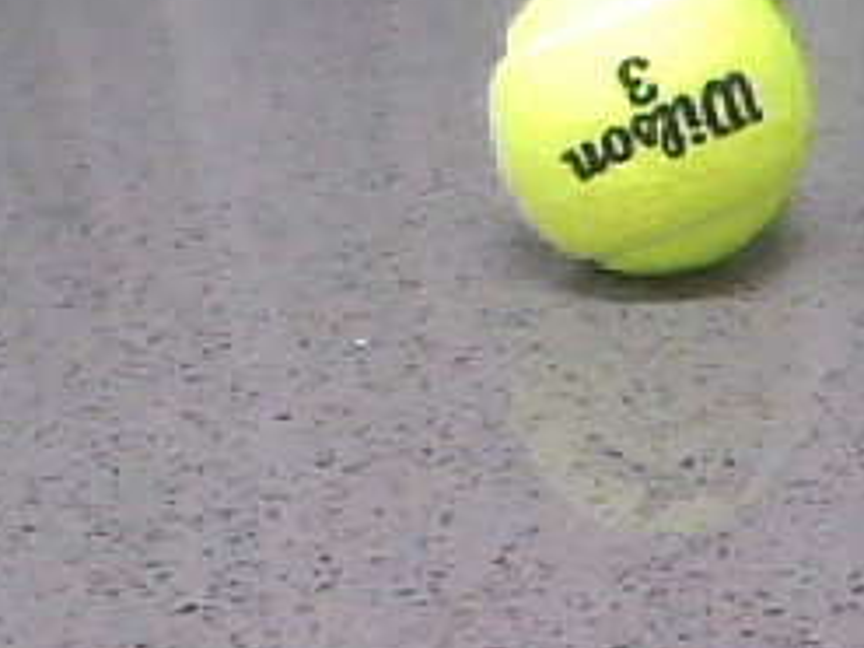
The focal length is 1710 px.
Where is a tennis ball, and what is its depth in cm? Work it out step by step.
Location: (645, 96)
Edge pixels: (491, 108), (809, 108)
Size in pixels = 809 - 491 = 318 px
Real size ~ 6.7 cm
Distance from the camera = focal length * real size / size in pixels = 1710 * 6.7 / 318 = 36.0 cm
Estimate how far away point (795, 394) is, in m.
0.324
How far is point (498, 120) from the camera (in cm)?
36.4
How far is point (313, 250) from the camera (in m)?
0.400
